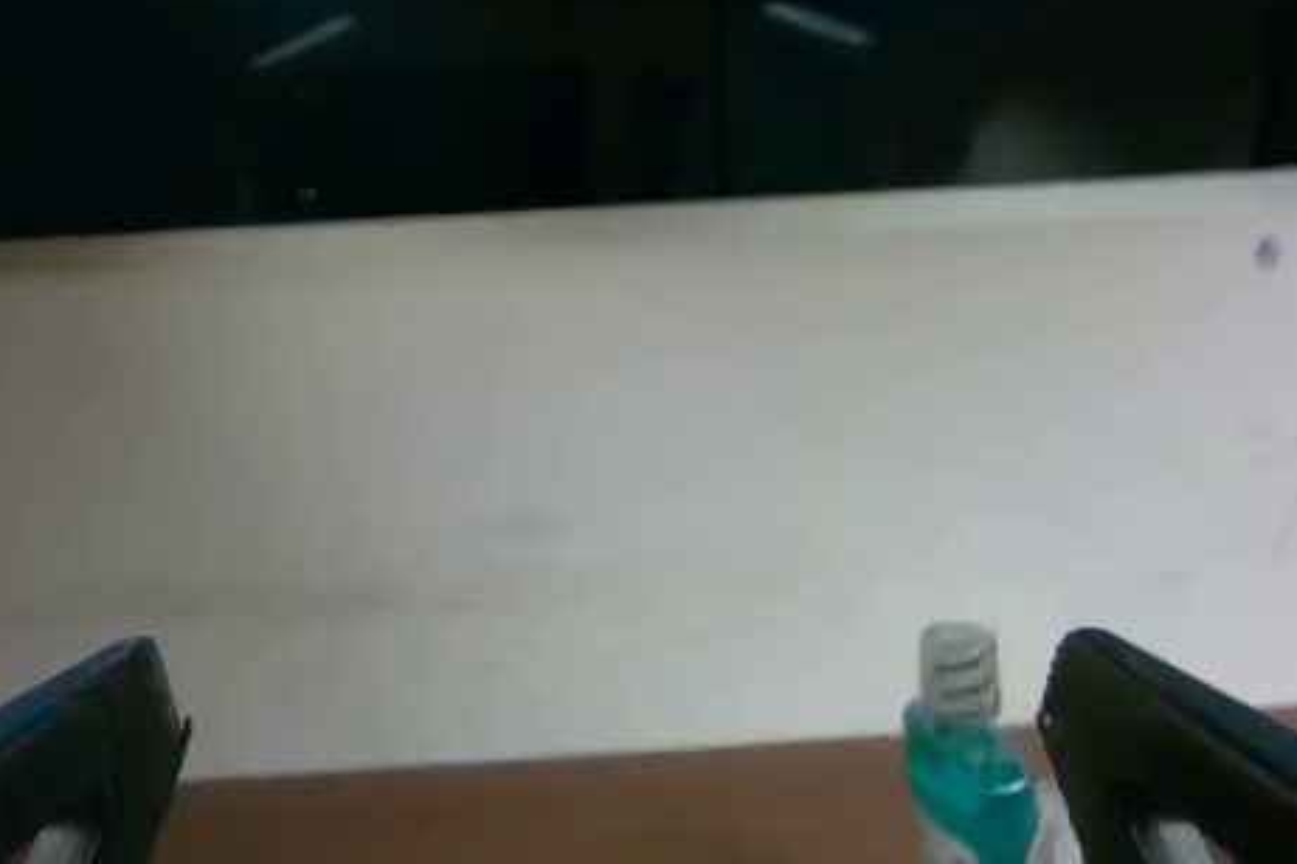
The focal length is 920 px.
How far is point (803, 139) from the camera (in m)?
0.673
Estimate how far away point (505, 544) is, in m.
0.646
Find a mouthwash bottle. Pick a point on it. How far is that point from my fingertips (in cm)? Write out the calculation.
Where the fingertips would meet: at (611, 682), depth ≈ 9.5 cm
Mouthwash bottle: at (966, 778), depth ≈ 37.1 cm
Ahead = object depth − fingertip depth = 37.1 − 9.5 = 27.6 cm
Right of the fingertips ≈ 14.2 cm
Down from the fingertips ≈ 13.7 cm
Total distance = √(ahead² + right² + down²) = √(27.6² + 14.2² + 13.7²) = 33.9 cm
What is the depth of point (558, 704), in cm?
65.6
